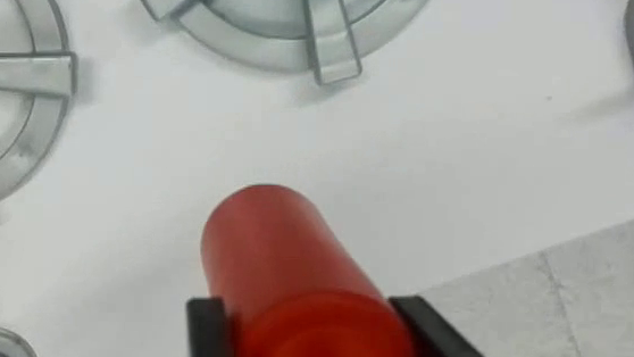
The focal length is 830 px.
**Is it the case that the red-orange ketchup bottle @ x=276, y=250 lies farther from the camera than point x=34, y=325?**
no

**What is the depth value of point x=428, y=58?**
about 37.0 centimetres

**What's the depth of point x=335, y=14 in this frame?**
about 33.6 centimetres

